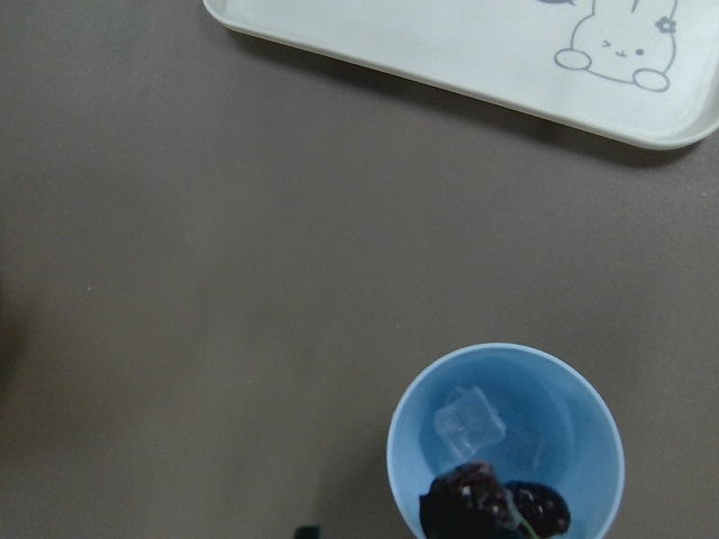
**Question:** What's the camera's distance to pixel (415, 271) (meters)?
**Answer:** Looks like 0.273 m.

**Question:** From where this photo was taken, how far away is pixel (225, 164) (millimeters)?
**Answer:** Approximately 303 mm.

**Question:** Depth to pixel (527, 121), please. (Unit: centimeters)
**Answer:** 27.9 cm or so.

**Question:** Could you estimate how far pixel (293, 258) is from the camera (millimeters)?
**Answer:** Around 285 mm.

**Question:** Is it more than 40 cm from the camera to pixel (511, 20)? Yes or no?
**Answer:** No

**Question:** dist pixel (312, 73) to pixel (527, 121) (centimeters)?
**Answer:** Around 12.6 cm.

